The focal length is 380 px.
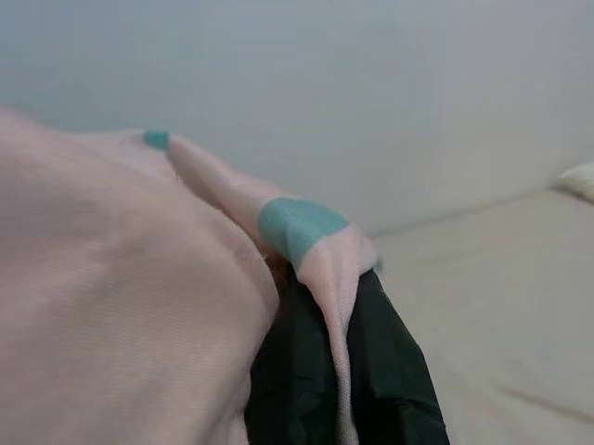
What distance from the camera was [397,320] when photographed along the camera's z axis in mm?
73

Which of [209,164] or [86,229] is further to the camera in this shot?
[209,164]

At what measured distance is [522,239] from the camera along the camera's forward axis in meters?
0.866

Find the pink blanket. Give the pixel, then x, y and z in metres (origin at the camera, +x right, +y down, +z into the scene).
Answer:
(112, 307), at (-0.033, 0.015, 0.066)

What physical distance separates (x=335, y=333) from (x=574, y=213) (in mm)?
1086

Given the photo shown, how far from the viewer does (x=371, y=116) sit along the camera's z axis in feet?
2.745

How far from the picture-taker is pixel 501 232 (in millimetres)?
900

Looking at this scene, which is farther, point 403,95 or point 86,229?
point 403,95

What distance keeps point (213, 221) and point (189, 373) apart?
1.49 inches

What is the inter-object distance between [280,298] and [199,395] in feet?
0.078

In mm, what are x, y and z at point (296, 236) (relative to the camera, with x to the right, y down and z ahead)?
(-1, 3, 81)

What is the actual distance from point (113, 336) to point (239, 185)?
0.049m

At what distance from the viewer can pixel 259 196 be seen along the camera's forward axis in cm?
9.4

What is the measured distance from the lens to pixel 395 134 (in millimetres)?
869

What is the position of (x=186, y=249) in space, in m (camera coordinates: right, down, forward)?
(-0.024, 0.006, 0.078)

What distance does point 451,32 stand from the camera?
32.14 inches

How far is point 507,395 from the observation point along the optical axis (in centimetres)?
53.7

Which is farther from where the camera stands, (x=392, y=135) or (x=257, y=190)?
(x=392, y=135)
